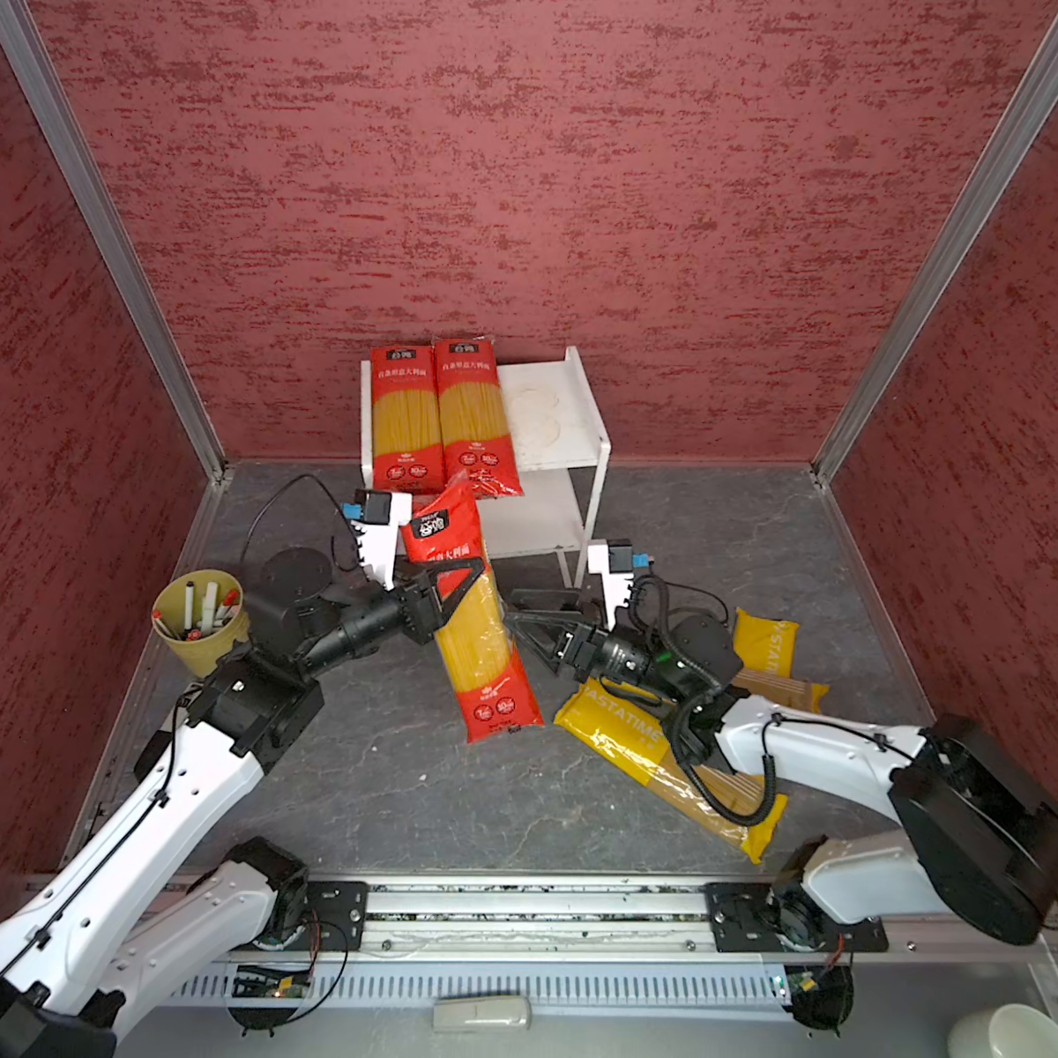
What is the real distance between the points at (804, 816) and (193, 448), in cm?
116.4
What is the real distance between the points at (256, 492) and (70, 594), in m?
0.39
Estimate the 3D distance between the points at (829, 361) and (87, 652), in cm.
123.7
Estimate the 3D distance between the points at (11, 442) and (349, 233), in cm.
50.8
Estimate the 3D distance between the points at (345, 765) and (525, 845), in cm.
26.3
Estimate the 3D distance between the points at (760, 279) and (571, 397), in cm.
38.1
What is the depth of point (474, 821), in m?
0.83
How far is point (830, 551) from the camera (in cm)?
111.8
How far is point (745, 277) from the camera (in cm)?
96.6
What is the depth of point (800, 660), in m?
0.97
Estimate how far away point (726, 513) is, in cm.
116.3
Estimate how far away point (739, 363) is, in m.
1.09
